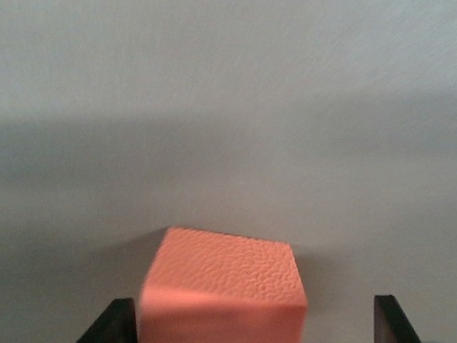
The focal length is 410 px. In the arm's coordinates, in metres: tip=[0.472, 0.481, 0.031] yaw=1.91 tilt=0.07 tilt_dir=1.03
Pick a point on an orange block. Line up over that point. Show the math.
Orange block: at (225, 314)
Going straight down, the gripper lands at: (257, 301)
Gap right in the image ≈ -0.011 m
Gap up in the image ≈ 0.004 m
Image right, in the arm's axes = (cos(yaw), sin(yaw)) = (cos(1.91), sin(1.91)) = (-0.333, 0.943)
Image up, in the arm's axes = (-sin(yaw), cos(yaw)) = (-0.943, -0.333)
Move = gap right × image right + gap up × image up = -0.011 × (-0.333, 0.943) + 0.004 × (-0.943, -0.333) = (0.000, -0.012) m
Goal = tip + move = (0.472, 0.481) + (0.000, -0.012) = (0.472, 0.469) m
Distance to move = √(0.000² + (-0.012)²) = 0.012 m
Already lined up (within 0.02 m)? 0.012 < 0.02, so yes
